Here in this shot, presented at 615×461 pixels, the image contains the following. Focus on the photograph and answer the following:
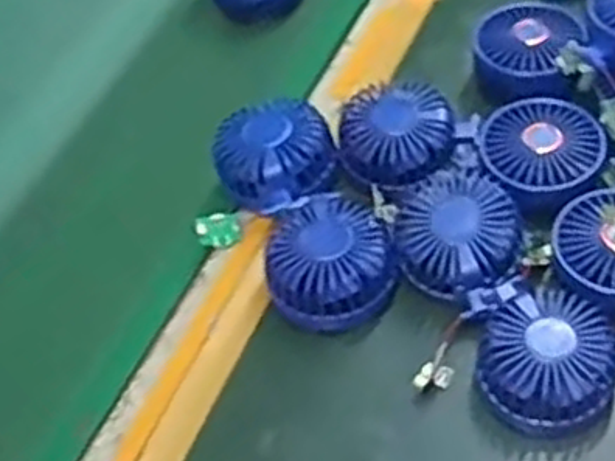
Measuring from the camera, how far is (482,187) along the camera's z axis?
0.63 m

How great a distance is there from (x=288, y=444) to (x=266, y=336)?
0.269 ft

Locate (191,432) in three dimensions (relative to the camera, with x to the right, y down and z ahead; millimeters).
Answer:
(-71, 126, 605)

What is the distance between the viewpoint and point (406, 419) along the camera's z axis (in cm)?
59.5

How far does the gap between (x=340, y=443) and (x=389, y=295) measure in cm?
10.3

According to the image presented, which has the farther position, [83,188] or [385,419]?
[83,188]

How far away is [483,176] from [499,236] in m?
0.04

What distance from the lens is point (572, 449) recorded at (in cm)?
55.8

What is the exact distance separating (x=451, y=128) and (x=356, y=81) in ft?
0.42

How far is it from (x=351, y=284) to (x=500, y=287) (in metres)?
0.10

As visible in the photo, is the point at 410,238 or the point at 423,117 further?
the point at 423,117

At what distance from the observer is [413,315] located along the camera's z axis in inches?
24.97

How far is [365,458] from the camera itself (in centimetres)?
58.5

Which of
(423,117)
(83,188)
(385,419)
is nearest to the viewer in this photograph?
(385,419)

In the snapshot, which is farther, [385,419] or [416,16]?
[416,16]

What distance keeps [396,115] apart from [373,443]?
24.0 centimetres

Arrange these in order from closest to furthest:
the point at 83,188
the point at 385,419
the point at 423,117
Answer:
the point at 385,419
the point at 423,117
the point at 83,188

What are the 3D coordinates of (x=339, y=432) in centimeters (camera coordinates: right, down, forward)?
(2.0, 12.7, 60.1)

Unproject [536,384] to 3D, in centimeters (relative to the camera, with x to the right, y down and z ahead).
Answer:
(13.4, 9.0, 54.9)

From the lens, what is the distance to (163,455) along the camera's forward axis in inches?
23.39

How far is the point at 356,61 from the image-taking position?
31.53 inches

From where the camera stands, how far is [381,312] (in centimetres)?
64.0

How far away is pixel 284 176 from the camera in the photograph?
2.241 ft
